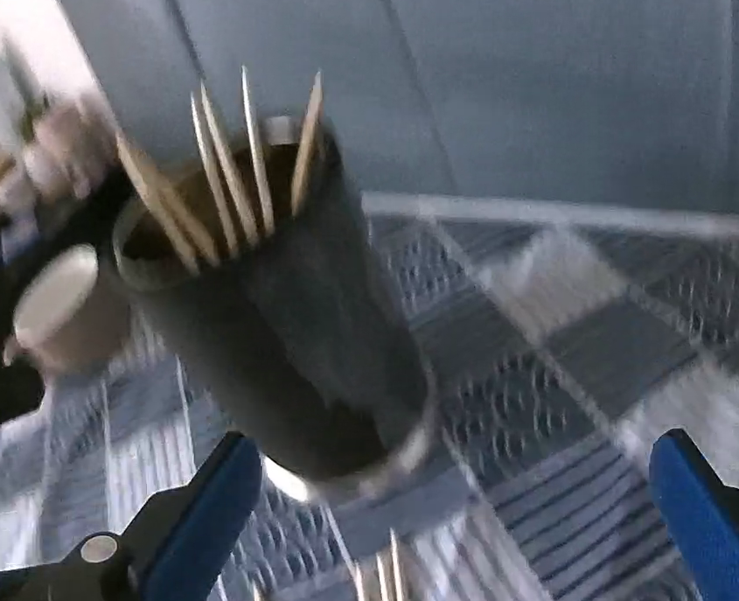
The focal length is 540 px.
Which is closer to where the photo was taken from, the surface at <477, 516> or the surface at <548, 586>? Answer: Pretty sure it's the surface at <548, 586>.
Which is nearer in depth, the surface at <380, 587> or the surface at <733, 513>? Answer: The surface at <733, 513>, I think.
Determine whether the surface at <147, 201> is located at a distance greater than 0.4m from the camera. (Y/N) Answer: N
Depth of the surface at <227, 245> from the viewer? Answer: Approximately 0.255m.
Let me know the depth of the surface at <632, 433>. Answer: Close to 0.247m.
